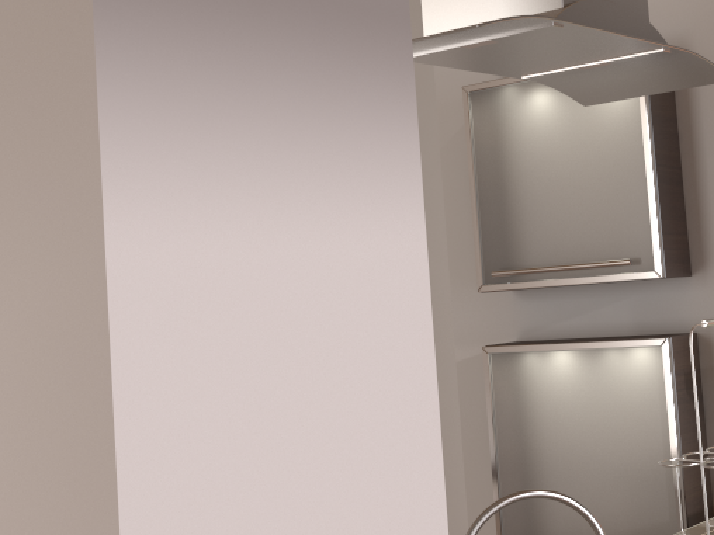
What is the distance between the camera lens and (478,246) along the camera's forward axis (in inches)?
140

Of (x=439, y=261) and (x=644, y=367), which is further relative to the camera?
(x=439, y=261)

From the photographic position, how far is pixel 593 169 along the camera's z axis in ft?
10.8

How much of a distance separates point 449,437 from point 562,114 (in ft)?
3.99

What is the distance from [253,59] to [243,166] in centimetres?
10

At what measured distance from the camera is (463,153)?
3.78m

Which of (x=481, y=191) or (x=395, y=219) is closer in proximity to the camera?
(x=395, y=219)

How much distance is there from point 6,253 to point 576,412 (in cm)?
245

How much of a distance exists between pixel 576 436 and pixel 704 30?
45.0 inches

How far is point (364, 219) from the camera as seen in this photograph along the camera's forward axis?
48.7 inches

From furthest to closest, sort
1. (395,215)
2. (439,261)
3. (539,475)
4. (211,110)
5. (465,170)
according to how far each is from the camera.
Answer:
1. (439,261)
2. (465,170)
3. (539,475)
4. (395,215)
5. (211,110)

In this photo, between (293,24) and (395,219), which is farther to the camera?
(395,219)

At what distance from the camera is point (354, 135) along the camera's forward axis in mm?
1236

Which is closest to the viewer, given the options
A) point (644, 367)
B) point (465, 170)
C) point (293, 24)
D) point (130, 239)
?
point (130, 239)

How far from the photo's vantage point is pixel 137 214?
1037 mm

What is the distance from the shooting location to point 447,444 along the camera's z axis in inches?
159

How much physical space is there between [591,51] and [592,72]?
182 millimetres

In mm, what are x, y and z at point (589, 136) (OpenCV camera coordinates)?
(622, -349, 3288)

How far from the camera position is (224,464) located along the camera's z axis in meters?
1.09

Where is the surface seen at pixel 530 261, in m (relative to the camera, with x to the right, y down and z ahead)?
(0.48, -0.01, 3.43)

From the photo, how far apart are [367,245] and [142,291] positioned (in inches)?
10.9

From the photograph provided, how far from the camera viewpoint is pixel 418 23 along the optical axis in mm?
4076

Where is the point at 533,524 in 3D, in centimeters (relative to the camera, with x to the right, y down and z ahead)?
(49, 71, 345)
